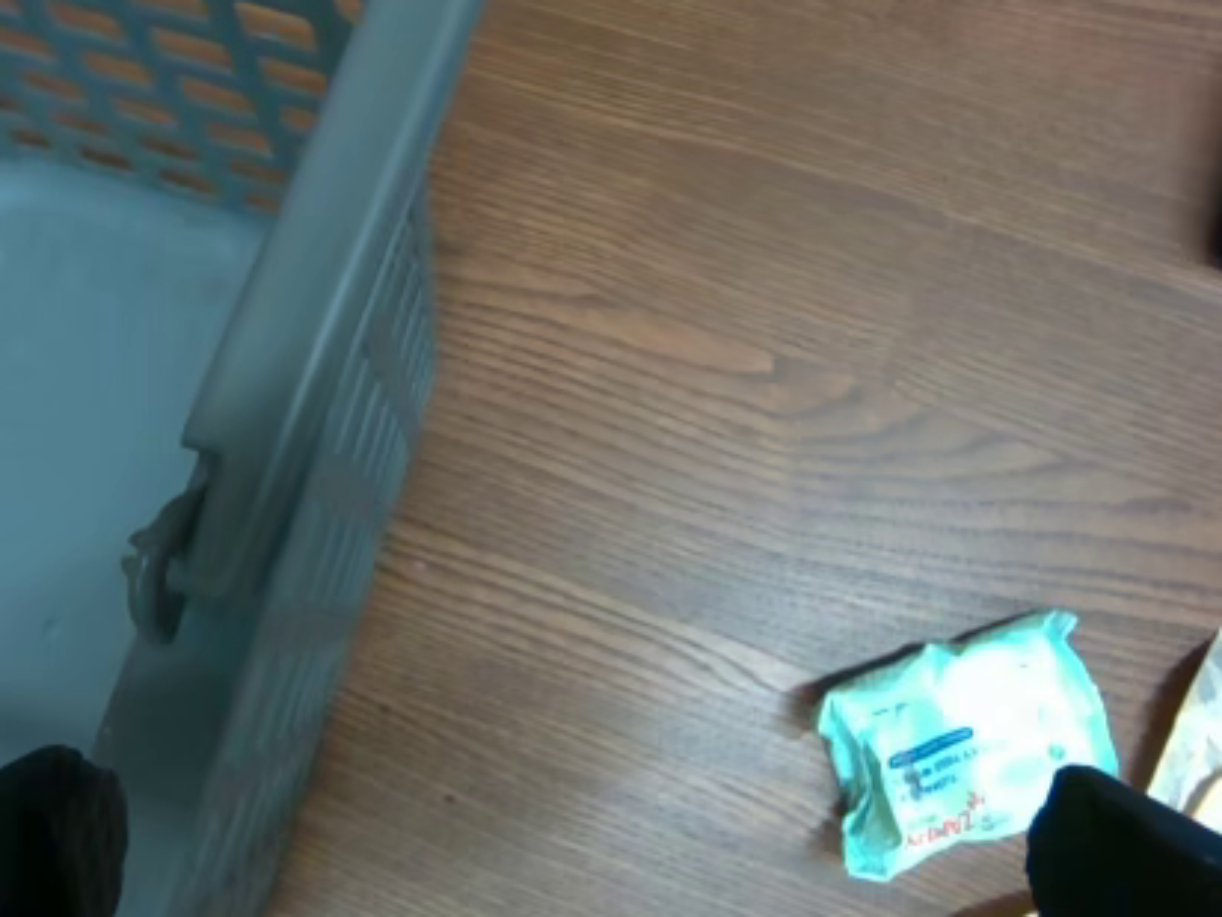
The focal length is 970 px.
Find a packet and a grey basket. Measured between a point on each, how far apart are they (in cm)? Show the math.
Packet: pixel (956, 728), depth ≈ 36.6 cm
Grey basket: pixel (25, 289), depth ≈ 39.8 cm
Difference in the image plane ≈ 41.2 cm
Depth difference = 39.8 - 36.6 = 3.2 cm
Distance = sqrt(difference in the image plane^2 + depth difference^2) = sqrt(41.2^2 + 3.2^2) = 41.3 cm
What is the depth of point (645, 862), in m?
0.382
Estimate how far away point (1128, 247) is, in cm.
42.5
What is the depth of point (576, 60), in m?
0.442
